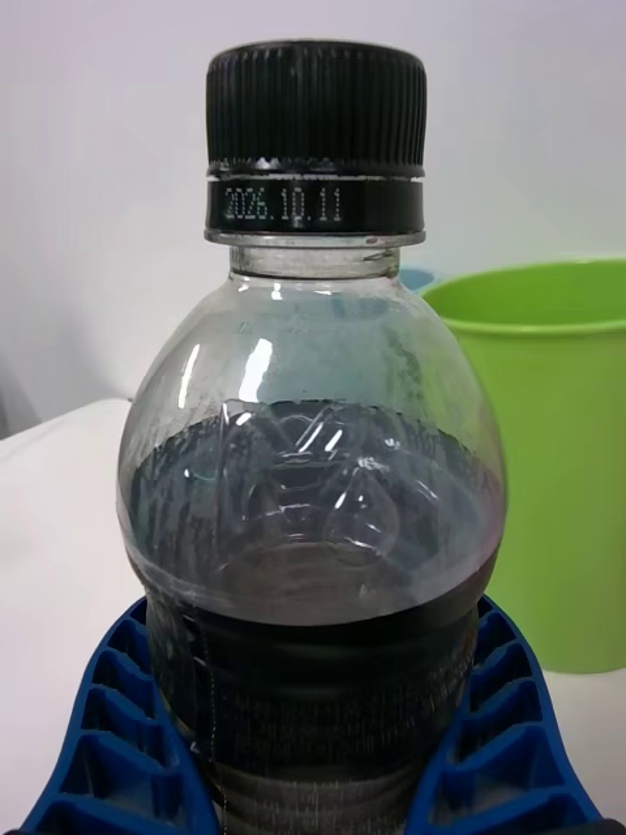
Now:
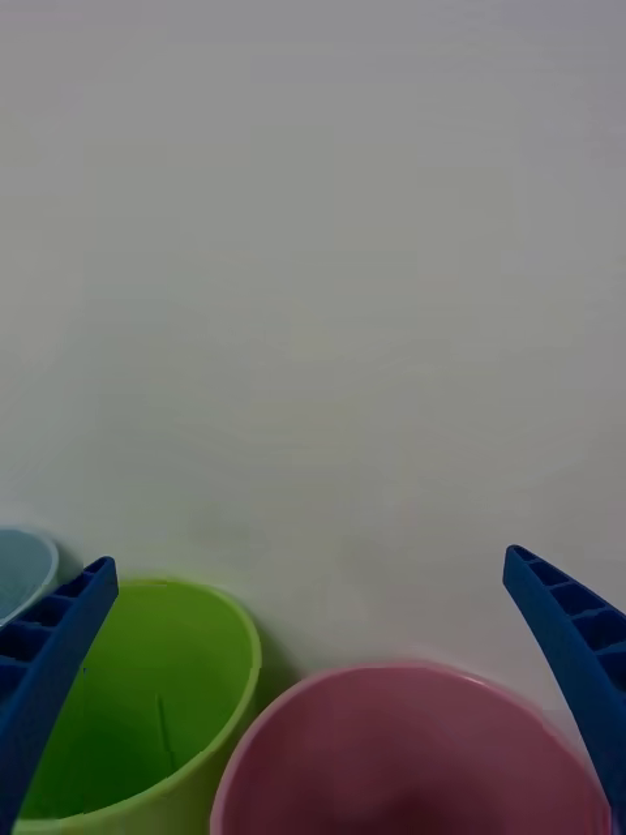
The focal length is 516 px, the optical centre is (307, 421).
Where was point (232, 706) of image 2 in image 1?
out of view
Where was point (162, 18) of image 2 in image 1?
out of view
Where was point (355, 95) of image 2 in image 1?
out of view
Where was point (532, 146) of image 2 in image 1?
out of view
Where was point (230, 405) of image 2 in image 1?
out of view
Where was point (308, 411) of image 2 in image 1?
out of view
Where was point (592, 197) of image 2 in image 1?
out of view
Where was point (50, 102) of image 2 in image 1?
out of view
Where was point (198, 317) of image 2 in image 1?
out of view
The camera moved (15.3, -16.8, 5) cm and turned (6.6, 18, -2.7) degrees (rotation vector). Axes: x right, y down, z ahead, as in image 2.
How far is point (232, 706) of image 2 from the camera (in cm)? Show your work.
Match in image 1: out of view, so can't triangulate
Depth ≈ 34.0 cm
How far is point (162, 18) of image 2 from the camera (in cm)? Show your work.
Match in image 1: out of view, so can't triangulate
Depth ≈ 25.0 cm
